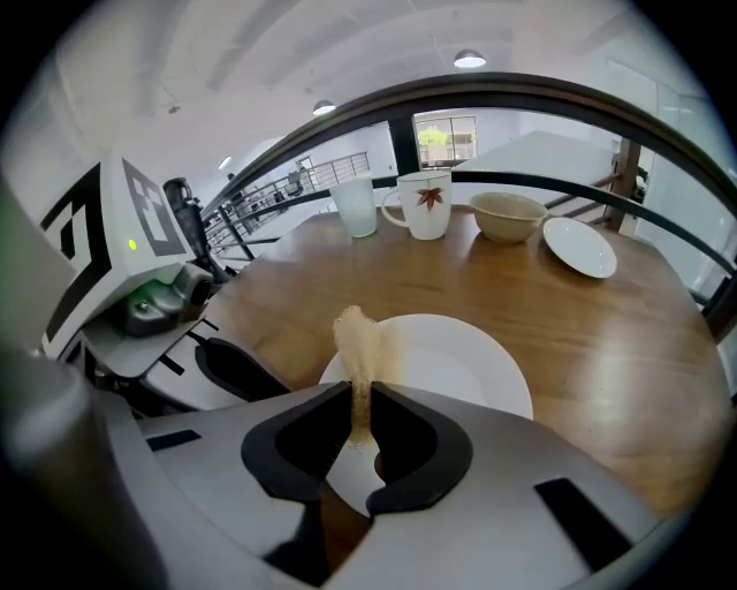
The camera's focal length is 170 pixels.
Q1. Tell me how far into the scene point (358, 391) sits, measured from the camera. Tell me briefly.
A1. I'd estimate 3.4 inches.

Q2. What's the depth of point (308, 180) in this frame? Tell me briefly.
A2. It's 148.7 inches away.

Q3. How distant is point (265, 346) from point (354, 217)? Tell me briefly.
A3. They're about 9.8 inches apart.

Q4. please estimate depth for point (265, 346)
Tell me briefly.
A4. 7.4 inches from the camera.

